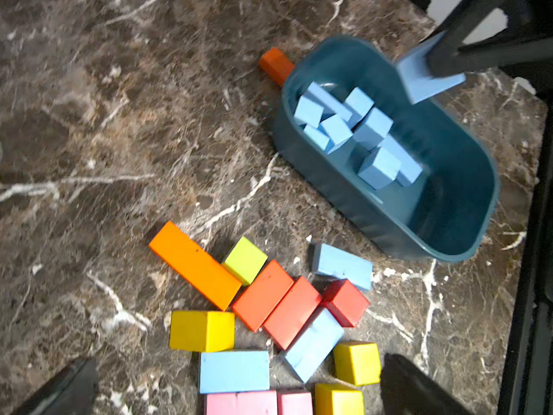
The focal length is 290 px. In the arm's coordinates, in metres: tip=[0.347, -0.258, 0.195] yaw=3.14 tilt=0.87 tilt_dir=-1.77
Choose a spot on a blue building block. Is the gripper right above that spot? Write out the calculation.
Blue building block: at (233, 371)
Where the gripper would land: (191, 343)
Gap right in the image ≈ 0.037 m
Gap up in the image ≈ -0.021 m
Image right, in the arm's axes = (cos(yaw), sin(yaw)) = (cos(3.14), sin(3.14)) = (-1.000, 0.002)
Image up, in the arm's axes = (-sin(yaw), cos(yaw)) = (-0.002, -1.000)
Move = gap right × image right + gap up × image up = 0.037 × (-1.000, 0.002) + (-0.021) × (-0.002, -1.000) = (-0.037, 0.021) m
New position = tip + move = (0.347, -0.258) + (-0.037, 0.021) = (0.310, -0.237) m
Length of the move = √((-0.037)² + 0.021²) = 0.043 m
Lined up (within 0.02 m)? 0.043 ≥ 0.02, so no
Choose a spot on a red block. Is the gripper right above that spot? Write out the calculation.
Red block: at (343, 299)
Where the gripper would land: (191, 343)
Gap right in the image ≈ 0.139 m
Gap up in the image ≈ 0.033 m
Image right, in the arm's axes = (cos(yaw), sin(yaw)) = (cos(3.14), sin(3.14)) = (-1.000, 0.002)
Image up, in the arm's axes = (-sin(yaw), cos(yaw)) = (-0.002, -1.000)
Move = gap right × image right + gap up × image up = 0.139 × (-1.000, 0.002) + 0.033 × (-0.002, -1.000) = (-0.139, -0.033) m
New position = tip + move = (0.347, -0.258) + (-0.139, -0.033) = (0.208, -0.291) m
Length of the move = √((-0.139)² + (-0.033)²) = 0.143 m
Lined up (within 0.02 m)? 0.143 ≥ 0.02, so no
